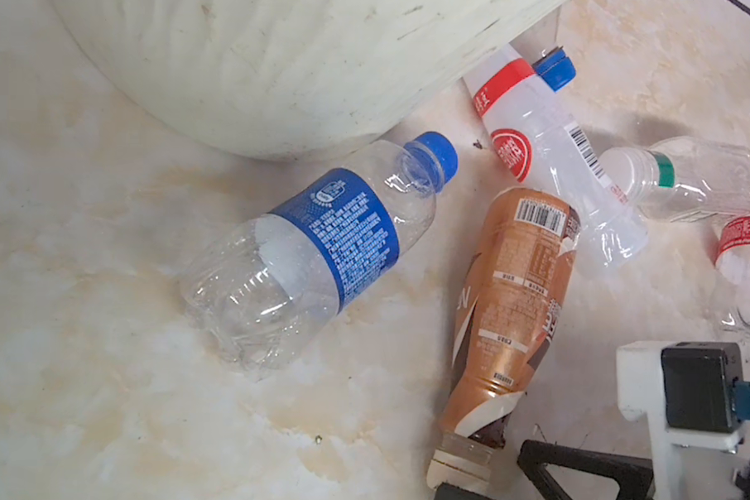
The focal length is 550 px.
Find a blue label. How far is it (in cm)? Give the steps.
Position in the image: (338, 211)
Opposite edges: (310, 185), (377, 276)
Size in pixels = sqrt((377 - 310)**2 + (276 - 185)**2) = 113 px
True size ~ 5.0 cm
Distance = focal length * true size / size in pixels = 550 * 5.0 / 113 = 24.3 cm
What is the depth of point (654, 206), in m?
0.452
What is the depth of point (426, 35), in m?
0.192
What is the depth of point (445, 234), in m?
0.355
